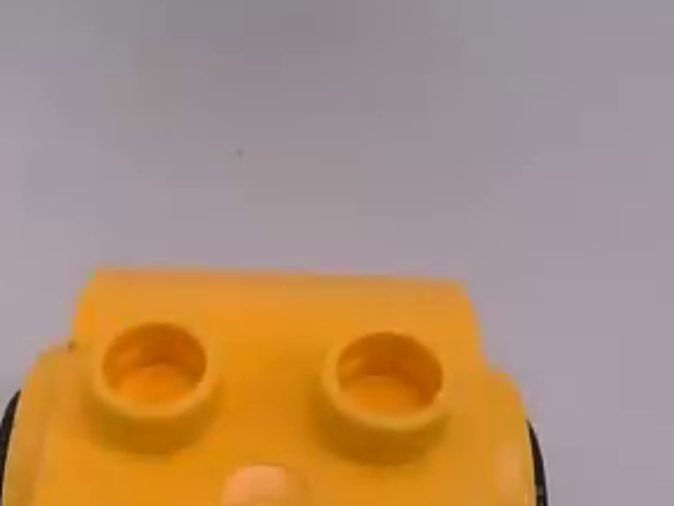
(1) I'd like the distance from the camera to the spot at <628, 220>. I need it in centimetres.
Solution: 17 cm
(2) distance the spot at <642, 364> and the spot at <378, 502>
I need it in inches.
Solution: 4 in
